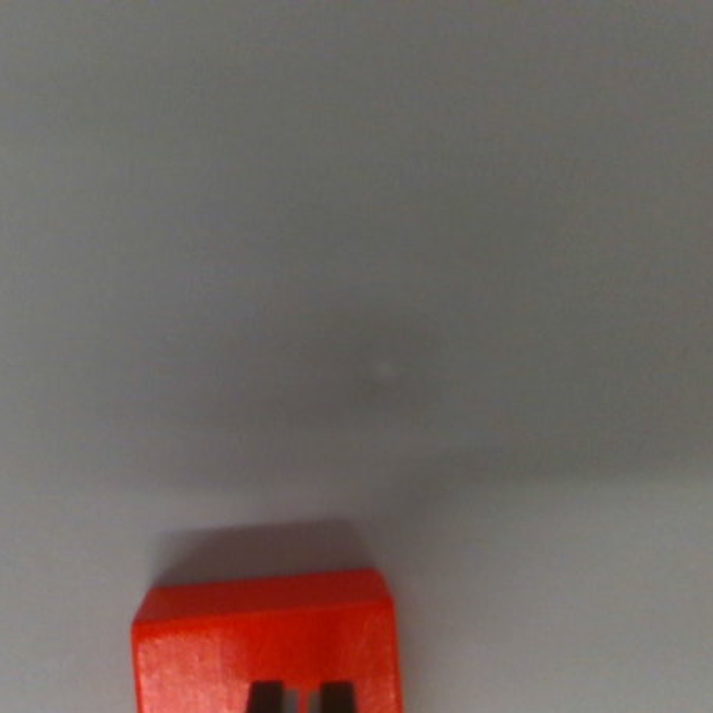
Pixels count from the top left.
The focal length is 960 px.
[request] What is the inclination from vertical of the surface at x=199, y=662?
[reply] 87 degrees
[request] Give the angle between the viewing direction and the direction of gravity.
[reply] 6 degrees
